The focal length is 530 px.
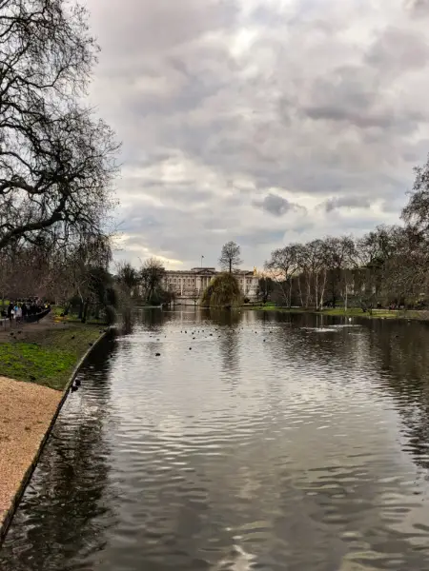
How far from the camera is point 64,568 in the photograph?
6871 mm

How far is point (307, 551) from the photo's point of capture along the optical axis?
7.48m

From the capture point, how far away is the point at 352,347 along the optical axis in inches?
1355

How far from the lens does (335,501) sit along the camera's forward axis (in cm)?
928

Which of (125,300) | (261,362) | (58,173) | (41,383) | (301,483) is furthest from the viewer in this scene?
(125,300)

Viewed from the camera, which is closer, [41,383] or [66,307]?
[41,383]

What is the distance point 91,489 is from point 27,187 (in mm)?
6717

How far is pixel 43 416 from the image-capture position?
13.8 m

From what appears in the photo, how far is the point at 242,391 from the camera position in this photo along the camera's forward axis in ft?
62.0

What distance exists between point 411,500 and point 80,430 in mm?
8113

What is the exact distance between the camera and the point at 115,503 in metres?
9.01

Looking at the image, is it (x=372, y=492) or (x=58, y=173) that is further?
(x=58, y=173)

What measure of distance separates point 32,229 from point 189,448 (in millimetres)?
6367

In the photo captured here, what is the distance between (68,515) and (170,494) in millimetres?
1842

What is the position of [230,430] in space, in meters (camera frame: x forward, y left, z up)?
(13.73, -0.41, -3.77)

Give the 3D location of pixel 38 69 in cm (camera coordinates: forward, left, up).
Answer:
(1245, 414, 508)

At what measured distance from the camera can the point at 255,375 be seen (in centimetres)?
2270

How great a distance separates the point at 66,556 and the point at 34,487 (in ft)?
8.84

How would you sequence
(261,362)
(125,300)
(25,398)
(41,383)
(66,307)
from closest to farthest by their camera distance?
(25,398) < (41,383) < (261,362) < (66,307) < (125,300)

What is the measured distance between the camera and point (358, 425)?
1434 cm

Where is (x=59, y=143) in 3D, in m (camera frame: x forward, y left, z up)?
(12.59, 3.69, 3.39)

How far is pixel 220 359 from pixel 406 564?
843 inches

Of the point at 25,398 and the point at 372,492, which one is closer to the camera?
the point at 372,492
